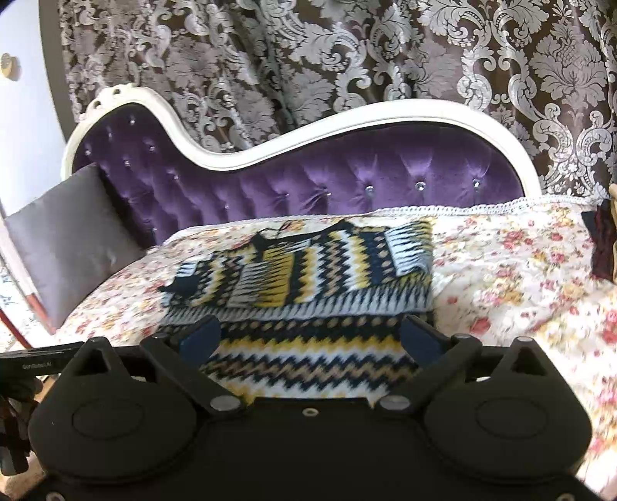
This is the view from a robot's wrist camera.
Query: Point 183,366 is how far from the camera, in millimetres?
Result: 70
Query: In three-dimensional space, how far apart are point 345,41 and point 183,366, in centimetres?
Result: 49.7
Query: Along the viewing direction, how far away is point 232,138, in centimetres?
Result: 65.2
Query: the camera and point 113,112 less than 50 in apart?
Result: yes
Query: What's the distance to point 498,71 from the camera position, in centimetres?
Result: 32.3
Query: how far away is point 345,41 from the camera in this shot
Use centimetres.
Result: 37.6
